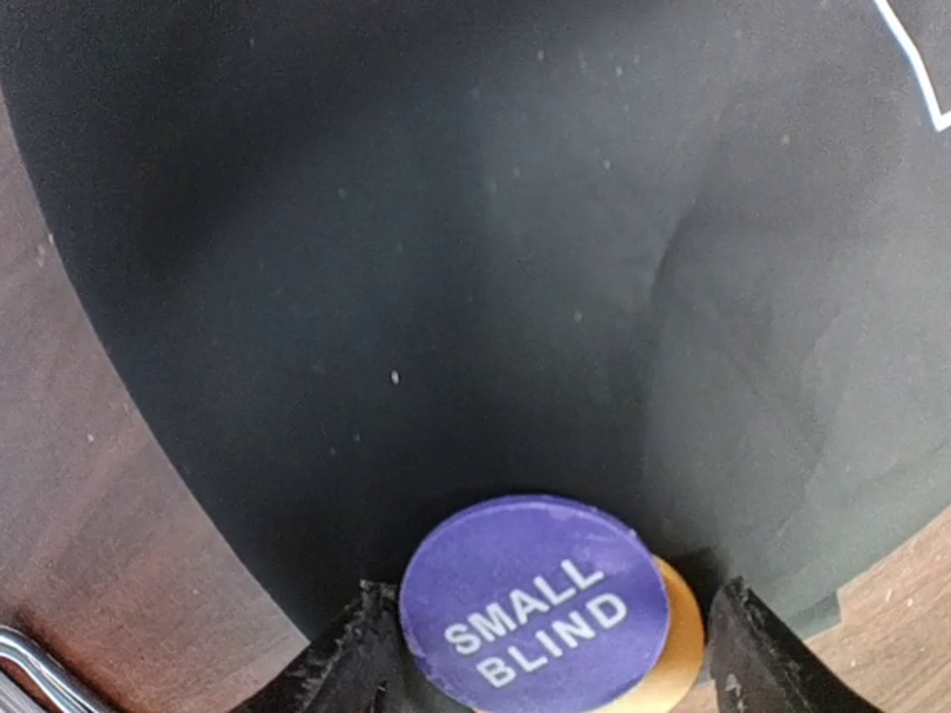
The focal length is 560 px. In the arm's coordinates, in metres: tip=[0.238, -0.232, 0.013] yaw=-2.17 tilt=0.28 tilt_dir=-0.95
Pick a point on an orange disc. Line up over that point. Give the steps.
Orange disc: at (678, 633)
Where the gripper would land: (556, 615)
Gap right in the image ≈ 0.020 m
Gap up in the image ≈ 0.001 m
Image right, in the arm's axes = (cos(yaw), sin(yaw)) = (cos(-2.17), sin(-2.17)) = (-0.564, -0.826)
Image up, in the arm's axes = (-sin(yaw), cos(yaw)) = (0.826, -0.564)
Move = gap right × image right + gap up × image up = 0.020 × (-0.564, -0.826) + 0.001 × (0.826, -0.564) = (-0.010, -0.017) m
Goal = tip + move = (0.238, -0.232) + (-0.010, -0.017) = (0.228, -0.249) m
Distance to move = √((-0.010)² + (-0.017)²) = 0.01972 m
Lined up already (within 0.02 m)? 0.01972 < 0.02, so yes
